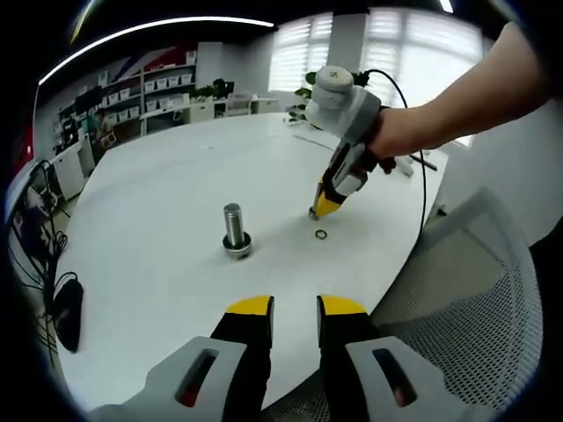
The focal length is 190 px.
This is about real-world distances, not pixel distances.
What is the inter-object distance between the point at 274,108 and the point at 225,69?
2.928 metres

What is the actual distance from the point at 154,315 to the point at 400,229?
39.4cm

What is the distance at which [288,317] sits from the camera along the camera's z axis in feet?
0.555

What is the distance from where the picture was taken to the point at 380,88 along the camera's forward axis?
183.3 cm

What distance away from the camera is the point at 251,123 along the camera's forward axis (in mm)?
864

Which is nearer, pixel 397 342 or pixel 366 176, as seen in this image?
pixel 397 342

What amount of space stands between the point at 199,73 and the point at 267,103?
2.993 m

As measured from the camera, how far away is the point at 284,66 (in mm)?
2945

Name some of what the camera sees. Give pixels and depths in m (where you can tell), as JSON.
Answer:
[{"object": "threaded steel stud", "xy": [234, 223], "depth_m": 0.196}, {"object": "grey mesh chair", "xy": [476, 290]}, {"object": "loose washer", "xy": [321, 235], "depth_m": 0.271}, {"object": "white table", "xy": [175, 176], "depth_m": 0.374}]

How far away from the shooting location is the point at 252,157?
481mm

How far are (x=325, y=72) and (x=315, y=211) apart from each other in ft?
0.647

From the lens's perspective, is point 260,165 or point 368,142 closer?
point 368,142

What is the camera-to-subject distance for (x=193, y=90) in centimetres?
244.3

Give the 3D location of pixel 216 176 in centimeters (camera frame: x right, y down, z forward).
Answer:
(-16.8, -8.4, 38.4)

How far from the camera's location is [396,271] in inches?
8.88

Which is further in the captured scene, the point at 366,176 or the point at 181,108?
the point at 181,108

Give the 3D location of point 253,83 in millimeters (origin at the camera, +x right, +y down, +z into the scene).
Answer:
(-965, -3226, 3736)

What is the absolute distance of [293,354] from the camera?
13.8cm
